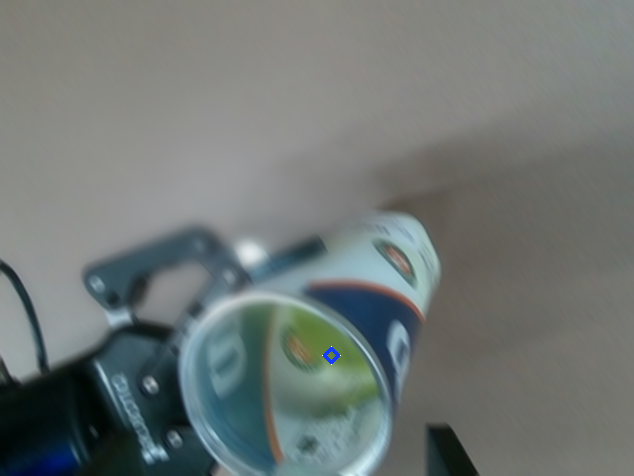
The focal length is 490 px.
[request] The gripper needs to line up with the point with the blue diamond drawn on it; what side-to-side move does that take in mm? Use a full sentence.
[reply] Lining my fingers up with the point with the blue diamond drawn on it takes a sideways move of 17 millimetres right.
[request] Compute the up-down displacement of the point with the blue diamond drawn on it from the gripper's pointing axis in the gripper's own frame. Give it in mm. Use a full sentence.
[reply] Looking through the wrist camera, the vertical separation between the gripper's forward line and the point with the blue diamond drawn on it is 19 millimetres up.
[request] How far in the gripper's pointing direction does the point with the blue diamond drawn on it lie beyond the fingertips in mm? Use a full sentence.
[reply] In the pointing direction, the distance still to close between the jaws and the point with the blue diamond drawn on it is 29 millimetres.
